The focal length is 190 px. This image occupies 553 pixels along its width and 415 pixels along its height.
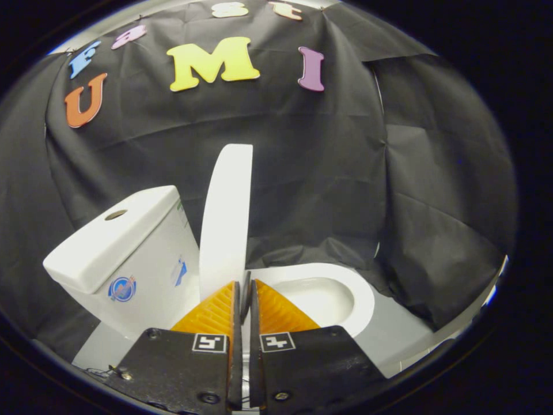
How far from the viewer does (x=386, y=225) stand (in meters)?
0.994

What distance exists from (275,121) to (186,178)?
53.2 centimetres

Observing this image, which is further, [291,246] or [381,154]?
[291,246]

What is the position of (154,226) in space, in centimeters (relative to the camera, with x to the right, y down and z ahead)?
(-21.2, 3.8, 27.2)

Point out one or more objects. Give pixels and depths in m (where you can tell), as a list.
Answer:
- small square marker tag [209,343]: 0.056 m
- round flush button [116,215]
- cistern [131,253]: 0.191 m
- toilet lid [226,216]
- white toilet seat [361,294]: 0.435 m
- pale floor [401,340]

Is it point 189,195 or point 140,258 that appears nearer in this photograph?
point 140,258

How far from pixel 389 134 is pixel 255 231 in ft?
3.299

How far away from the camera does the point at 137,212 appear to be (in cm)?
24.2

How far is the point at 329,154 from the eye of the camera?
94.3 centimetres

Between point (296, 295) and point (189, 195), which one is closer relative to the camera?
point (296, 295)

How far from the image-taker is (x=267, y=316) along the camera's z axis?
9.1 cm

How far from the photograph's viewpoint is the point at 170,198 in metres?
0.370

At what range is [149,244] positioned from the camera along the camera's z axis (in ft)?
0.810

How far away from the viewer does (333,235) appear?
4.021ft

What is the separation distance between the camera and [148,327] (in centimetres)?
17.1

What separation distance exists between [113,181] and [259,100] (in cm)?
86.4

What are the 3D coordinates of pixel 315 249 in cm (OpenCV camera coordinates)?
(28.5, 34.1, 127.6)

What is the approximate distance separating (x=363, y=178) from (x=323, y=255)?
25.95 inches
